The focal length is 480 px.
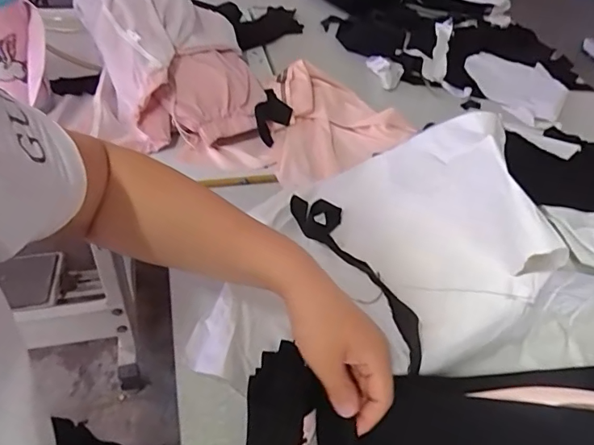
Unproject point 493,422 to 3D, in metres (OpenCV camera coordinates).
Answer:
(0.167, 0.170, 0.406)

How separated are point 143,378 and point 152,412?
87mm

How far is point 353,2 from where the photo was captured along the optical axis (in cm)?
105.7

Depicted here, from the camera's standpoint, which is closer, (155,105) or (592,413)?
(592,413)

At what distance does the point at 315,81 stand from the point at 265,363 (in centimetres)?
49.8

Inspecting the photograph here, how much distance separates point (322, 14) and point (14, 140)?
35.14 inches

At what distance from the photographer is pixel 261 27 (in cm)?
98.7

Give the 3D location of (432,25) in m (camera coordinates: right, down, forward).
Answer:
(0.247, -0.361, 0.875)

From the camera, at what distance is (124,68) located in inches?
24.71

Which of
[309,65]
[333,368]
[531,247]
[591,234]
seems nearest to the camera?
[333,368]

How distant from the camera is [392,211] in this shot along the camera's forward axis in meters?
0.525

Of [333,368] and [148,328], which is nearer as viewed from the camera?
[333,368]

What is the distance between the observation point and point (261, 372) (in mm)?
415

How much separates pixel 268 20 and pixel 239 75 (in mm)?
362

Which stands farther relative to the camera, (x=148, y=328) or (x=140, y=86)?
(x=148, y=328)

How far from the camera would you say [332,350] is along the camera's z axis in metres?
0.376

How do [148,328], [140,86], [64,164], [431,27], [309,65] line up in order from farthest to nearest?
[148,328]
[431,27]
[309,65]
[140,86]
[64,164]

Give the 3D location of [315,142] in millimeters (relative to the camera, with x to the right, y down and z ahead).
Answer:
(28, -120, 714)

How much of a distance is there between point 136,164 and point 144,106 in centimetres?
21.5

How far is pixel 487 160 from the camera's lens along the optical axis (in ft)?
1.466

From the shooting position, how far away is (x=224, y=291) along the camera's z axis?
0.498 meters

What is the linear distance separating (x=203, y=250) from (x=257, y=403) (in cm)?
13.5

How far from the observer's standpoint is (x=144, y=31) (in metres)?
0.652
